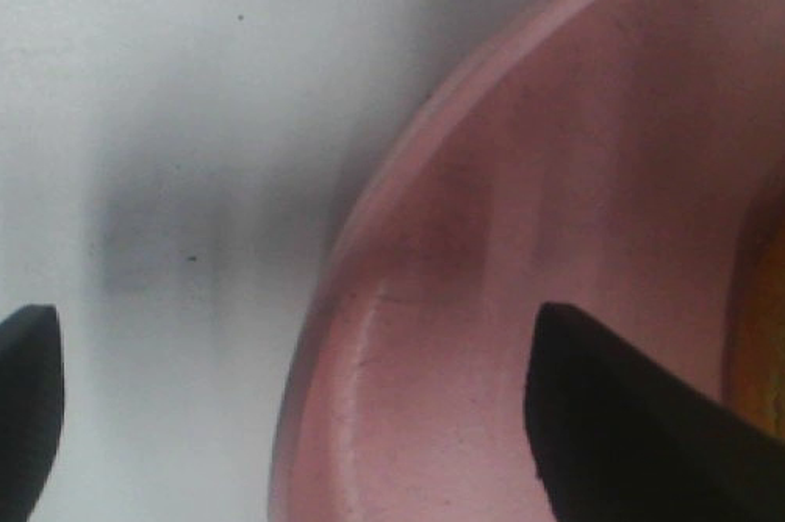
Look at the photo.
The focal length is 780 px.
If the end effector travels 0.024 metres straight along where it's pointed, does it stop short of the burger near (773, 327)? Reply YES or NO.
NO
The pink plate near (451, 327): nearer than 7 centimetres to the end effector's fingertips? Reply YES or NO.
YES
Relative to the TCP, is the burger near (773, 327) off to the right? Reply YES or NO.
YES
